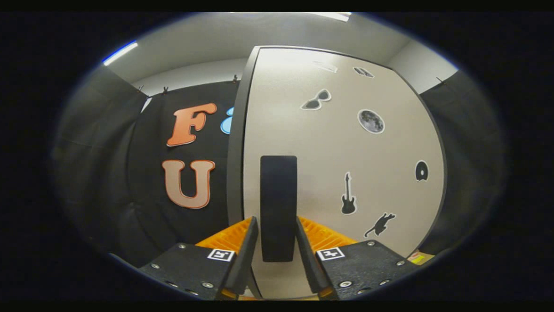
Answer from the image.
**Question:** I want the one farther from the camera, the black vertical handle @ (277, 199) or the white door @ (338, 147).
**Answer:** white door

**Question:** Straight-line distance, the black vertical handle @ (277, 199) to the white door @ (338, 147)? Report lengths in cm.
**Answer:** 10.4

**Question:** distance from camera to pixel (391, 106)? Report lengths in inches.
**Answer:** 7.9

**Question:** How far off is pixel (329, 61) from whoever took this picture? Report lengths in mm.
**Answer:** 246

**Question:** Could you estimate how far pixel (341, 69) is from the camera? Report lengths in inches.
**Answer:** 9.2

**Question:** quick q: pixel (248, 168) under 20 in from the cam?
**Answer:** Yes

